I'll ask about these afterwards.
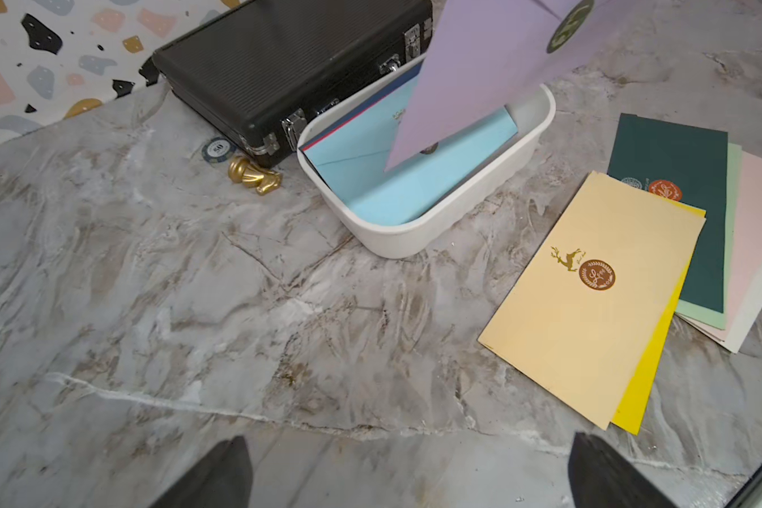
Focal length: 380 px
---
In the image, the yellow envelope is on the right.
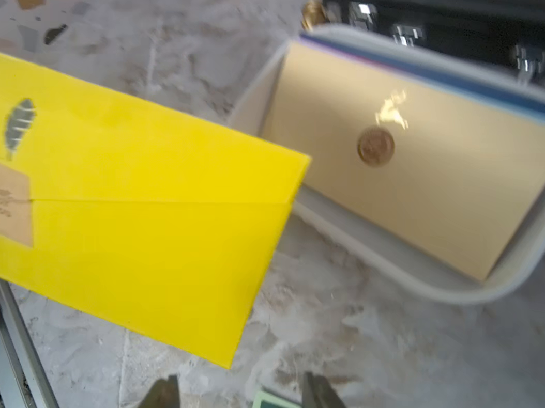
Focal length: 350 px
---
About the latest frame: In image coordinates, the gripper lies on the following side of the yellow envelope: right.
